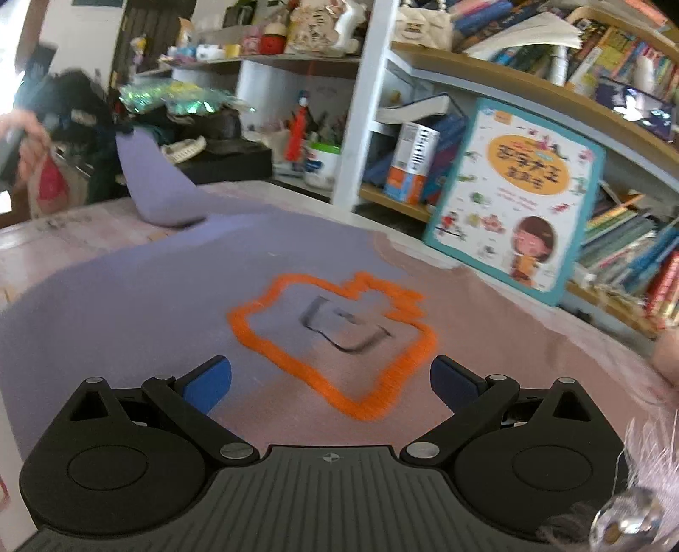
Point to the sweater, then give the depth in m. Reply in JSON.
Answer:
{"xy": [170, 289], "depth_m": 0.237}

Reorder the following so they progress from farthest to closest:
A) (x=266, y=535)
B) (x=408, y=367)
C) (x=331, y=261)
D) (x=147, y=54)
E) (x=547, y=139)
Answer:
(x=147, y=54) → (x=547, y=139) → (x=331, y=261) → (x=408, y=367) → (x=266, y=535)

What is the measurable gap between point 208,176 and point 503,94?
594 millimetres

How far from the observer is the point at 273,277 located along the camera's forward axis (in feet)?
0.95

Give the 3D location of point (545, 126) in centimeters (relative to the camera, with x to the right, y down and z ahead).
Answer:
(35.7, -25.8, 38.5)

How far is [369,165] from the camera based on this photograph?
582 millimetres

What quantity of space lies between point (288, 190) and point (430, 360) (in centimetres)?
50.1

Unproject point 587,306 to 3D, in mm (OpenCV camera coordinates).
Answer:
(424, 38, 393)

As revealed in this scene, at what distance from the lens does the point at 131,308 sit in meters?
0.20

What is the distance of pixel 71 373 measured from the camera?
133 mm

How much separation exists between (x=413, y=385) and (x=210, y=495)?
0.18 metres

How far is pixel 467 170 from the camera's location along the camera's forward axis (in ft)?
1.50

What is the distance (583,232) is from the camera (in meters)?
0.37

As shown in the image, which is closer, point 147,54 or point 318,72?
point 318,72

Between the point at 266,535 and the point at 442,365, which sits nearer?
the point at 266,535

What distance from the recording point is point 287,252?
1.111 feet

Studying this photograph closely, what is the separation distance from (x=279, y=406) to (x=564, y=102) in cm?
57.3

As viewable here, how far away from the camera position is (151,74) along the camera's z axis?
0.93m
